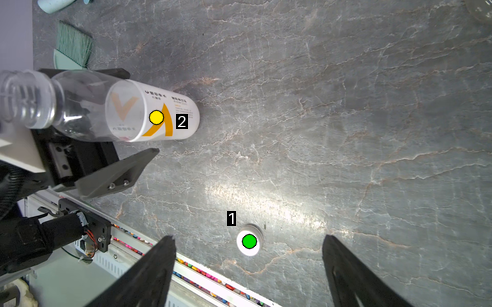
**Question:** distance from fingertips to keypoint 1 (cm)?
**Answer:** 17.9 centimeters

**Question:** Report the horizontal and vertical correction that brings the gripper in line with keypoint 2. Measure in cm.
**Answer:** left 10.7 centimeters; up 3.0 centimeters

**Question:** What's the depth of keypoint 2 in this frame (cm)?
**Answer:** 20.0 centimeters

